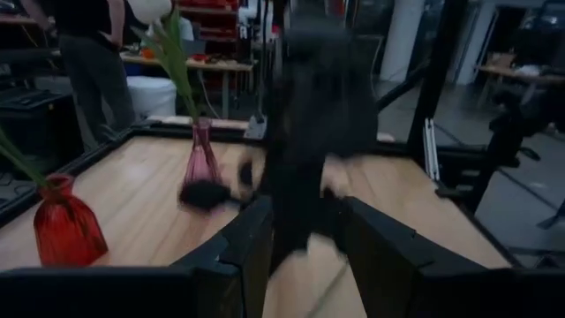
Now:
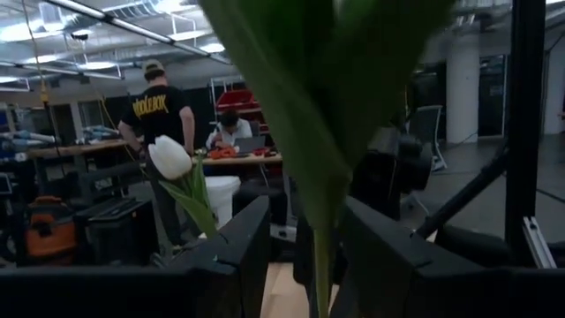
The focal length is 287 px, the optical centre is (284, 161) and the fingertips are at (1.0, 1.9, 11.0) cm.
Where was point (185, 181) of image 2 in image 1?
[162, 24]
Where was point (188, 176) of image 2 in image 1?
[166, 19]
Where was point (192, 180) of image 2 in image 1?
[169, 25]
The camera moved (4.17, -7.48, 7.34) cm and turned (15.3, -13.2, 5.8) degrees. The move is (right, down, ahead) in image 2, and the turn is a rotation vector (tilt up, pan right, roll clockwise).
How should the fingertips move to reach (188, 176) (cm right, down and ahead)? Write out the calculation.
Match in image 1: (166, 19)
Lens distortion: small
Without the rotation = (166, 19) rotated by (-15.3, 13.2, -5.8) degrees = (236, 118)
Parallax in y = 118 - 176 = -58 px
Pixels from centre = 118 - 161 = -43 px
Depth = (focal length × move down - pixels from centre × move ahead) / parallax = (287 × (-7.48) - (-43) × 7.34) / (-58) = (-2146.76 - (-315.62)) / (-58) = -1831.14 / (-58) = 31.6 cm
Right of the camera = (x - centre x) × depth / focal length = (188 - 284) × 31.6 / 287 = -10.6 cm
Down from the camera = (y - centre y) × depth / focal length = (176 - 161) × 31.6 / 287 = 1.7 cm
From the fingertips = (right, down, depth) - fingertips = (-10.6, 1.7, 31.6) - (1.0, 1.9, 11.0) = (-11.6, -0.2, 20.6) cm
If I closed now, would that point be between the fingertips? no
